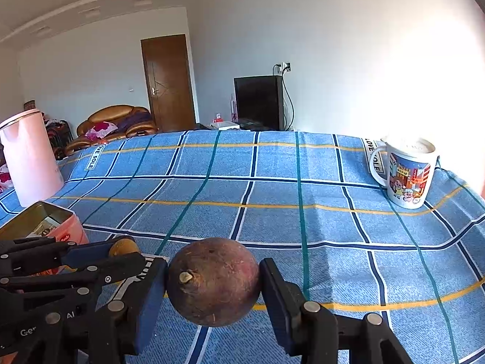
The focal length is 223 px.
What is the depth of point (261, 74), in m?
1.755
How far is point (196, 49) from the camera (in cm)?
334.1
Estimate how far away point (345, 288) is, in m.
0.160
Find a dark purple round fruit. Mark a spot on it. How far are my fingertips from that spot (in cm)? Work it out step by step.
Where the fingertips would meet: at (213, 266), depth: about 12.9 cm
Dark purple round fruit: at (214, 281), depth: about 9.5 cm
Ahead = object depth - fingertip depth = 9.5 - 12.9 = -3.4 cm
Right of the fingertips: about 0.0 cm
Down from the fingertips: about -0.3 cm
Distance = sqrt(ahead^2 + right^2 + down^2) = sqrt((-3.4)^2 + 0.0^2 + (-0.3)^2) = 3.4 cm
